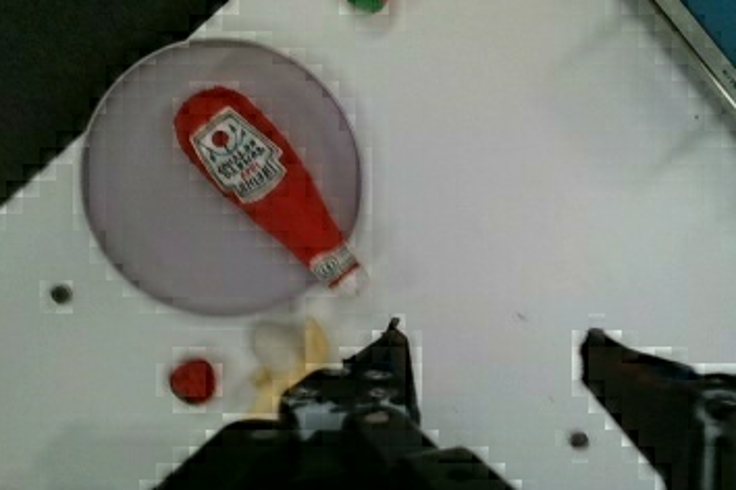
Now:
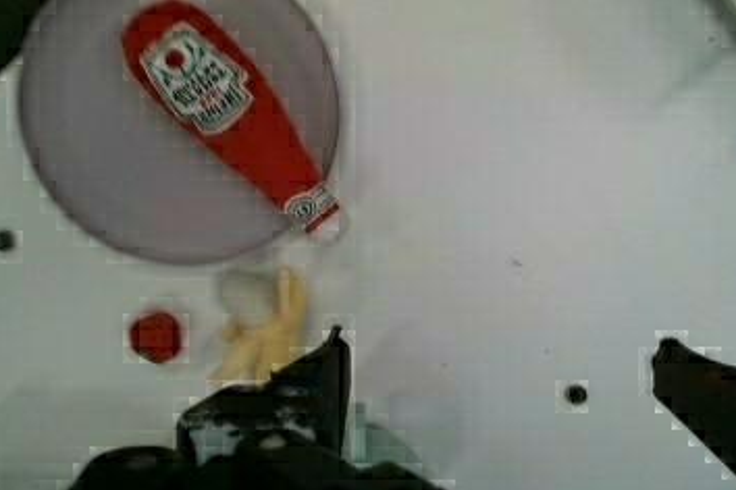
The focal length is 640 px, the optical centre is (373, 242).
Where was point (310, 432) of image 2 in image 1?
on the gripper
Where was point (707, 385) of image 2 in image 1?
on the gripper
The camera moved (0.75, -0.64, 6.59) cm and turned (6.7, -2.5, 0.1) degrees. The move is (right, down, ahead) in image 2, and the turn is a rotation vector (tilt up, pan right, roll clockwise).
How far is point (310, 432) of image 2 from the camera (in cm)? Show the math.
Same point in image 1: it moves with the camera, so can't triangulate
Depth ≈ 10.9 cm
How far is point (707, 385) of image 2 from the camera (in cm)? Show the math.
Same point in image 1: it moves with the camera, so can't triangulate
Depth ≈ 14.6 cm
